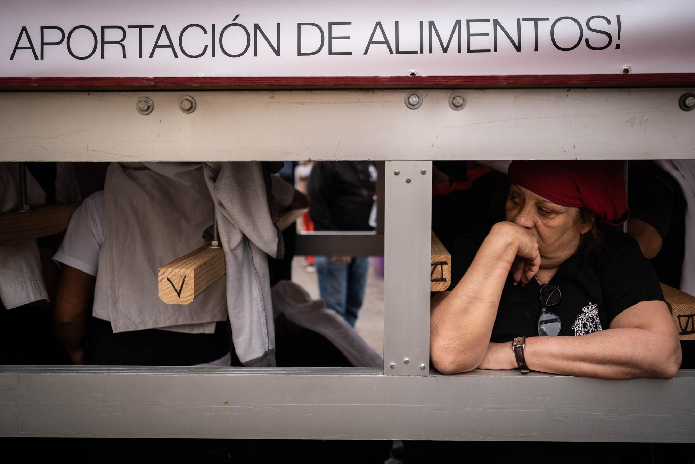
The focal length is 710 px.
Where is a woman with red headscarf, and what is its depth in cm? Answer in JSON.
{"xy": [555, 284], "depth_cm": 170.0}
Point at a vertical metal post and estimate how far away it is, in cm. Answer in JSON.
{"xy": [406, 267], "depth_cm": 142.6}
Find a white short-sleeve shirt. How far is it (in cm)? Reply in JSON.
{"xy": [90, 249], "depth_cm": 178.1}
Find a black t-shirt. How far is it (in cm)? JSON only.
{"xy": [576, 283], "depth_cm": 168.1}
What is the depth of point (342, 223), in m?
4.45
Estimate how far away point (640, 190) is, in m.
2.06
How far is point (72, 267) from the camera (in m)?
1.78
